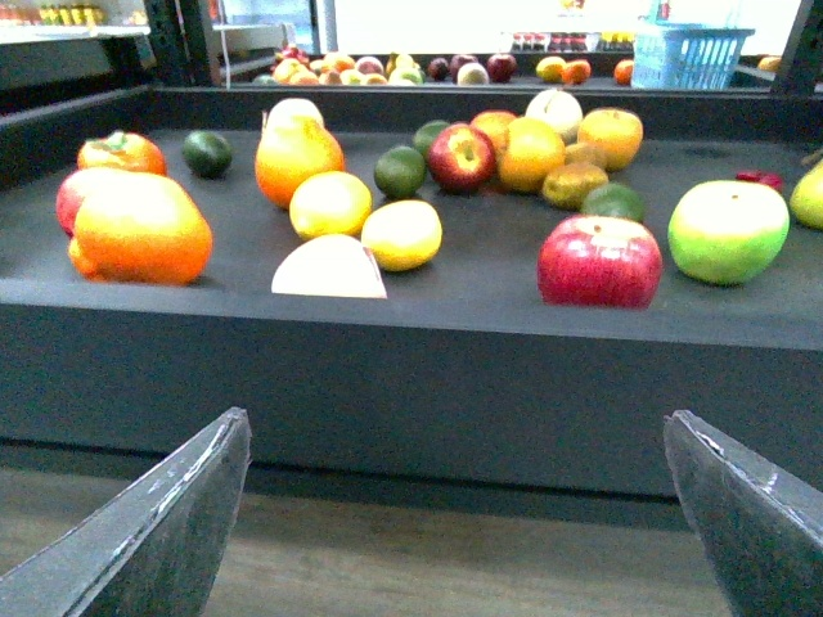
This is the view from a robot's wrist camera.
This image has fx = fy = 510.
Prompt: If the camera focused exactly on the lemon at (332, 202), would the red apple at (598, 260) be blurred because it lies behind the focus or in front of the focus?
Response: in front of the focus

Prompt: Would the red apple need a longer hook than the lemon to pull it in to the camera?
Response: no

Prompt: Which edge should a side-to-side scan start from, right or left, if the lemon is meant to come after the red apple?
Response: right

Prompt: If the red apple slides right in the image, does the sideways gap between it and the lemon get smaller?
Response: no

